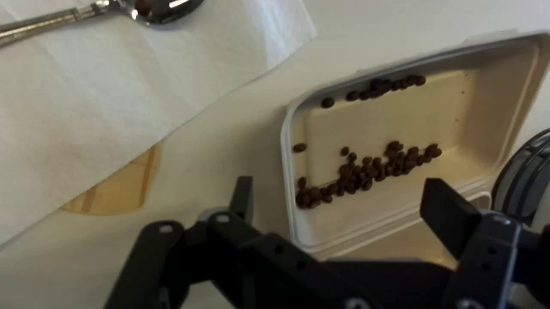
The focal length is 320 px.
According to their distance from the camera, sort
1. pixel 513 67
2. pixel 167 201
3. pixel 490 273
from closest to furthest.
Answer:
1. pixel 490 273
2. pixel 167 201
3. pixel 513 67

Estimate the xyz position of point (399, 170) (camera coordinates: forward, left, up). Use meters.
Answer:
(0.300, -0.117, -0.014)

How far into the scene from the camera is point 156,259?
92 mm

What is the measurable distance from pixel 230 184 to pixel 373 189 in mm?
141

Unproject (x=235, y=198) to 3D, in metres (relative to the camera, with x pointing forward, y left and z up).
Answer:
(0.132, 0.017, -0.018)

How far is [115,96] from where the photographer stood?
194 mm

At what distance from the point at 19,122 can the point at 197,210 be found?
0.404 ft

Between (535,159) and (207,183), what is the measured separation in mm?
372

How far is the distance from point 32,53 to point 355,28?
0.212 metres

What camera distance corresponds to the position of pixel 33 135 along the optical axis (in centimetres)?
18.2

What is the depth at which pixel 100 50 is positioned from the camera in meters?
0.183

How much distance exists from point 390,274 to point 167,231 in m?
0.071

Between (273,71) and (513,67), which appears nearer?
(273,71)

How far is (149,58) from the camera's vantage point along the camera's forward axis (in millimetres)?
195

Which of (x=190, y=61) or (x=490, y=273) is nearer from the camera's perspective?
(x=490, y=273)

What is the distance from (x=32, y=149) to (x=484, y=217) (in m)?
0.232

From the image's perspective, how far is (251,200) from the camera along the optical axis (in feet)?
0.470

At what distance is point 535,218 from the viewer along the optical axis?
1.211 feet

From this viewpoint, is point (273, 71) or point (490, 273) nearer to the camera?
point (490, 273)

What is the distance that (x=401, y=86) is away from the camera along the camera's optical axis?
0.266 meters

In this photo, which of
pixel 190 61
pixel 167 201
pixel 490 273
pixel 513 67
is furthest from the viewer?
pixel 513 67

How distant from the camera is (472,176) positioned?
1.045 feet

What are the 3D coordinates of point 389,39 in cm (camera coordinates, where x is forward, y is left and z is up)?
(26.1, -9.3, 9.7)
